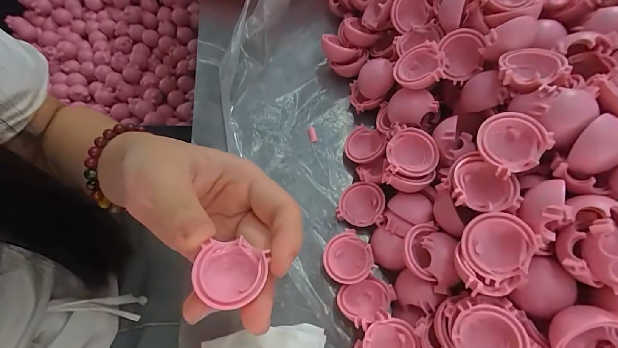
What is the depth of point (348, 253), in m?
0.20
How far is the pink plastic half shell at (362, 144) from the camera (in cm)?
23.3
